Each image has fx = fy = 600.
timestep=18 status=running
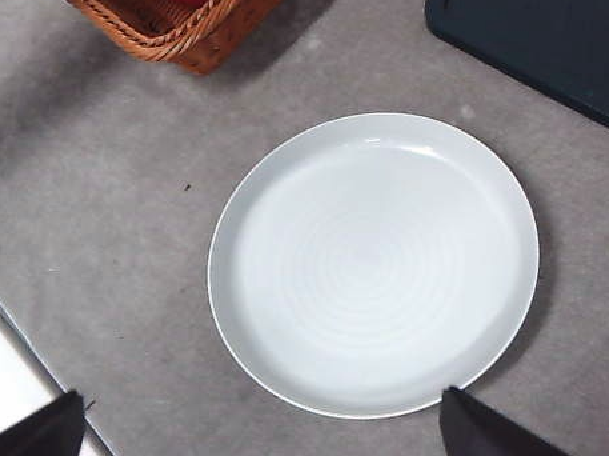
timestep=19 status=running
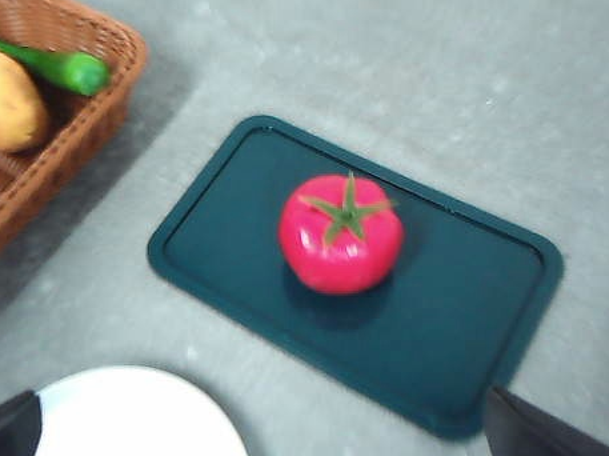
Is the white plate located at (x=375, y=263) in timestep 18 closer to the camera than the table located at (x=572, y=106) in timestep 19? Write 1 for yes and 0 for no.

1

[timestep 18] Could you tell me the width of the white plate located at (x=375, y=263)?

7.3 inches.

